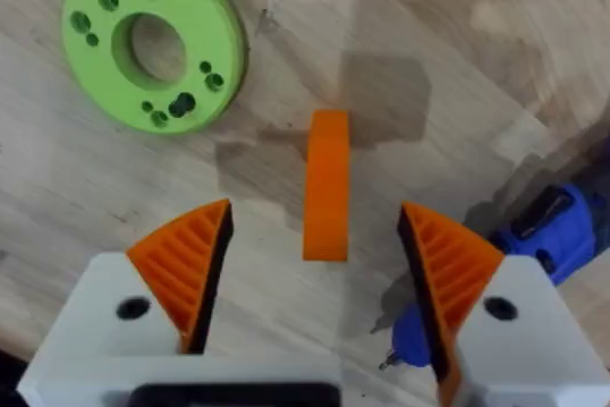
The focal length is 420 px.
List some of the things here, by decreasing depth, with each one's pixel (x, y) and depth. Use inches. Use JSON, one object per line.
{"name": "green round disc", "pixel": [100, 56], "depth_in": 8.3}
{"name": "orange rectangular block", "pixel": [325, 223], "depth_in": 7.0}

